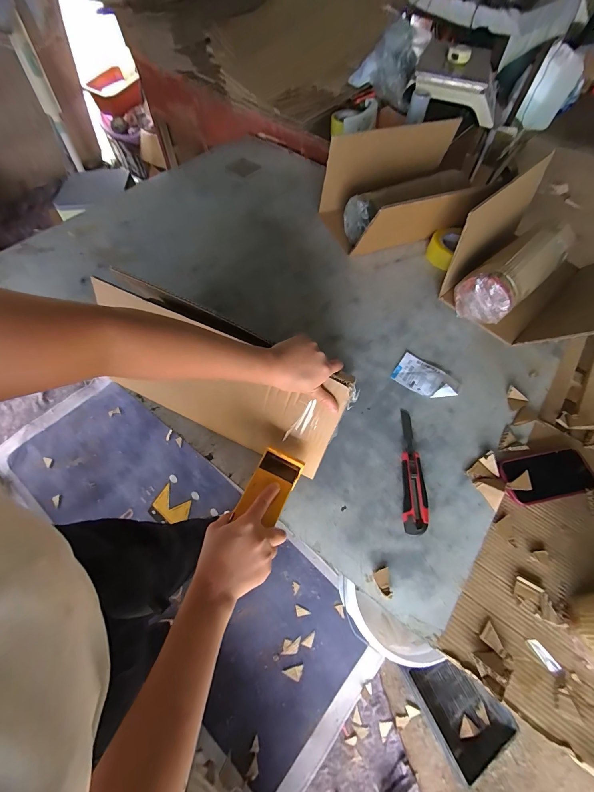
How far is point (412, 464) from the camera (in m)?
0.534
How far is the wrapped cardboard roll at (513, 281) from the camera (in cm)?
71.7
